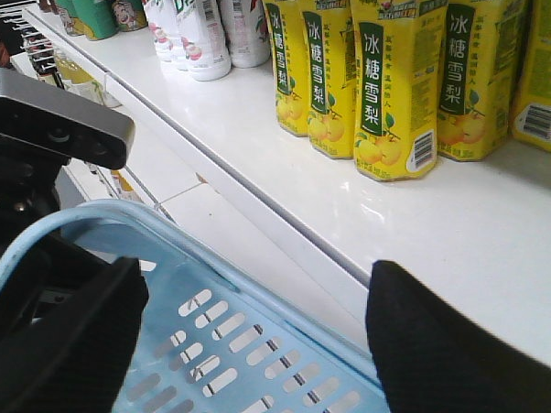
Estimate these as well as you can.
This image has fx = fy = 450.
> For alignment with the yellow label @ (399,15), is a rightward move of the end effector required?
yep
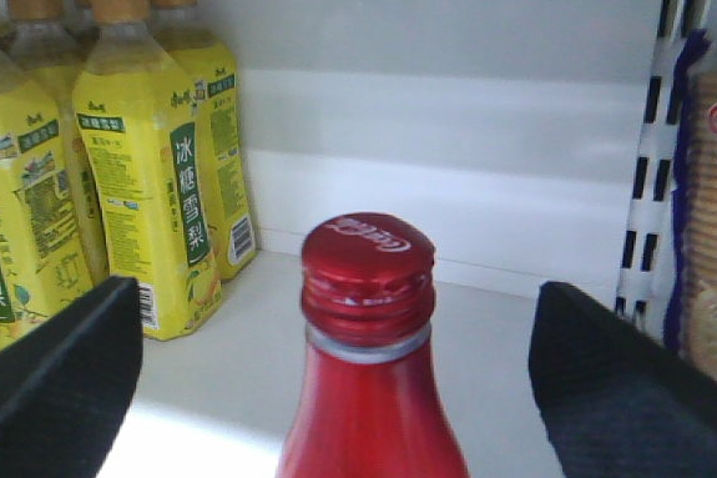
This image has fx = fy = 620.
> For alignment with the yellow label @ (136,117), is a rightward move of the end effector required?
nope
